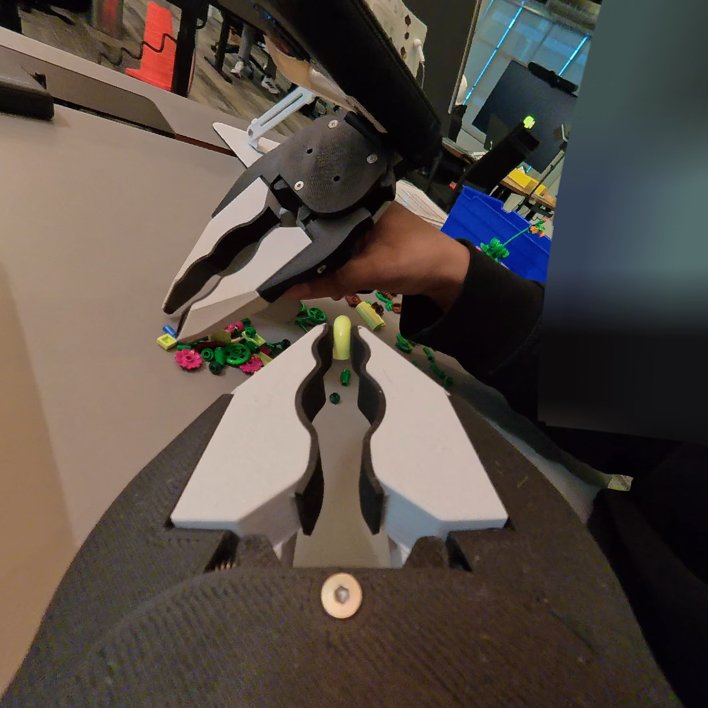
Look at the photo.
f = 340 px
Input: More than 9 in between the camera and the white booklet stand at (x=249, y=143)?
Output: yes
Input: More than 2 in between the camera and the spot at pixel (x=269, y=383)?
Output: yes
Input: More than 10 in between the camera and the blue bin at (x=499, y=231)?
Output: yes
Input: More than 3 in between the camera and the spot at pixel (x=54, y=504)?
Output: yes
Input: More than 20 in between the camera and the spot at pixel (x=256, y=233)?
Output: no
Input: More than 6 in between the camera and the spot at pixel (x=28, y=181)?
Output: yes
